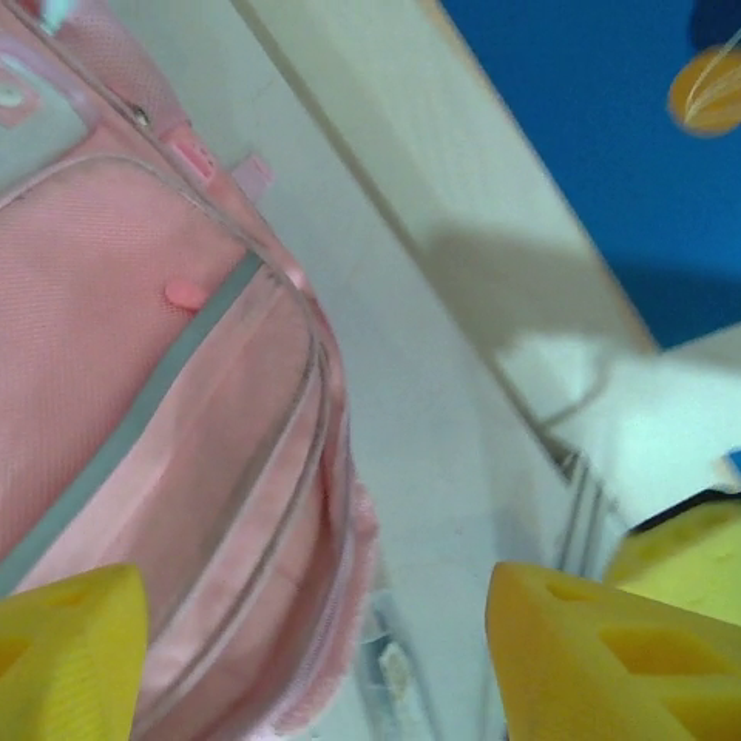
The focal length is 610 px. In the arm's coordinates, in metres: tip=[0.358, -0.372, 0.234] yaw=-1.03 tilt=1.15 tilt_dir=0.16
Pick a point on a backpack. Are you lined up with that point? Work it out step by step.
Backpack: pixel (77, 371)
Where the gripper would land if lowered straight down: (27, 659)
Offset right in the picture ≈ -0.003 m
Offset up in the picture ≈ 0.106 m
Picture right, in the arm's axes = (cos(yaw), sin(yaw)) = (cos(-1.03), sin(-1.03)) = (0.515, -0.857)
Picture up, in the arm's axes = (-sin(yaw), cos(yaw)) = (0.857, 0.515)
Move = offset right · picture right + offset up · picture up = -0.003 · (0.515, -0.857) + 0.106 · (0.857, 0.515) = (0.089, 0.057) m
New position = tip + move = (0.358, -0.372) + (0.089, 0.057) = (0.447, -0.315) m
Length of the move = √(0.089² + 0.057²) = 0.106 m
Lined up (within 0.02 m)? 0.106 ≥ 0.02, so no
